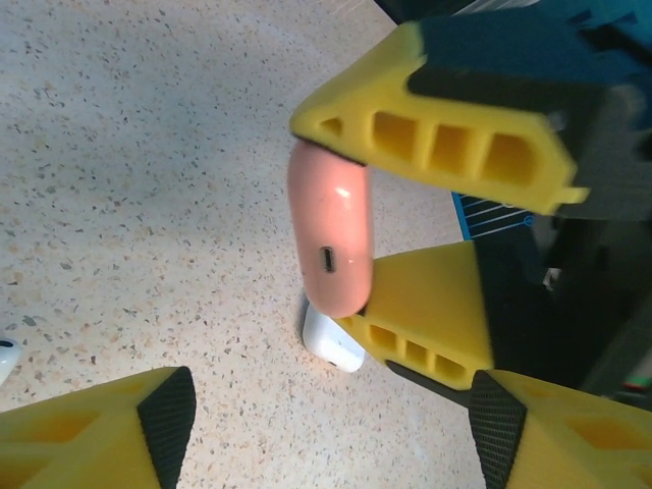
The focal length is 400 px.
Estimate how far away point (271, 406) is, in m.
0.237
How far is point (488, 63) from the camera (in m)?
0.069
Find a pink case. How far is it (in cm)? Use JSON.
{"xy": [329, 193], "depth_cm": 9.7}
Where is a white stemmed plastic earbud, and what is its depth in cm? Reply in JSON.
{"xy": [10, 348], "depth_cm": 13.6}
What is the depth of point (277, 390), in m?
0.244
